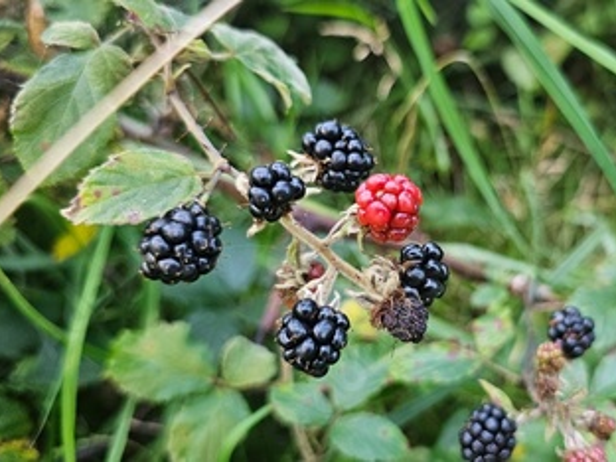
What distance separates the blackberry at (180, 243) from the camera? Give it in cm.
32.2

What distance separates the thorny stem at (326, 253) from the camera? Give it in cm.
34.1

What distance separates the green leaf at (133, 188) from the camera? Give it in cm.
33.8

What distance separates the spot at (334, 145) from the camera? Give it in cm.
34.0

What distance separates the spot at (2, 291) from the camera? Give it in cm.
42.4

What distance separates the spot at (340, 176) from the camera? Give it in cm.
33.7

